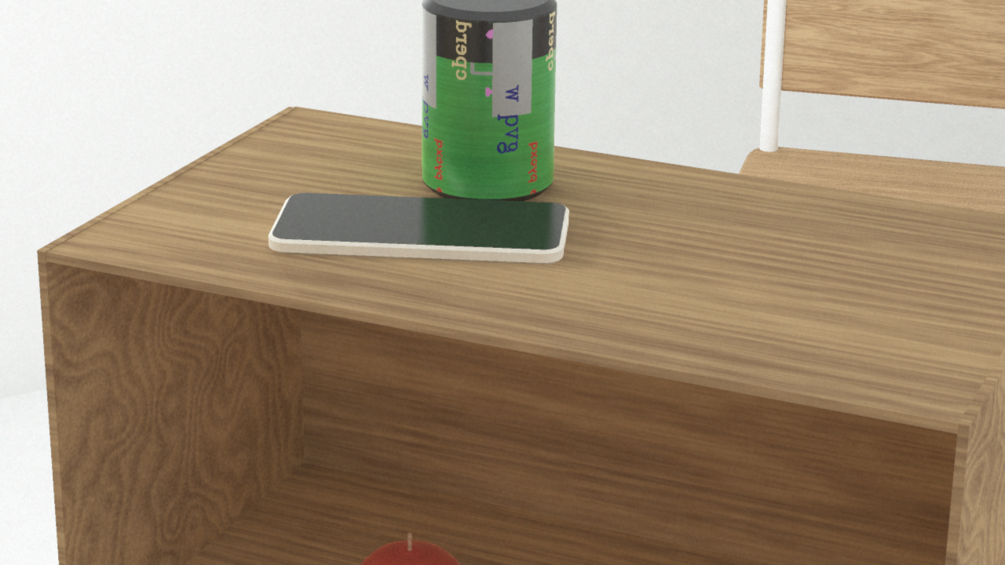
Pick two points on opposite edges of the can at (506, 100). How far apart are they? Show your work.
Actual span ≈ 7.2 cm
Edge pixels: (422, 100), (554, 100)
Apparent span = 554 - 422 = 132 px
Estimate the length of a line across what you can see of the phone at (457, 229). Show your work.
Actual span ≈ 15.5 cm
Edge pixels: (274, 222), (566, 234)
Apparent span = sqrt((566 - 274)^2 + (234 - 222)^2) = 292 px
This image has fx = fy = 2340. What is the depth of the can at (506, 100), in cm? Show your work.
Depth = focal length * actual span / apparent span = 2340 * 7.2 / 132 = 127.6 cm
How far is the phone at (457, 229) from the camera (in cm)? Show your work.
Depth = focal length * actual span / apparent span = 2340 * 15.5 / 292 = 124.2 cm
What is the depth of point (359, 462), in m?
1.520
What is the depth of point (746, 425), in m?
1.393
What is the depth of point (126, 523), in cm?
133.8
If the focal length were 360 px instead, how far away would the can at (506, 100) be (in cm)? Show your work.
Depth = focal length * actual span / apparent span = 360 * 7.2 / 132 = 19.6 cm
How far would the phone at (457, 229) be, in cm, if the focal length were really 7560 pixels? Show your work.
Depth = focal length * actual span / apparent span = 7560 * 15.5 / 292 = 401.3 cm
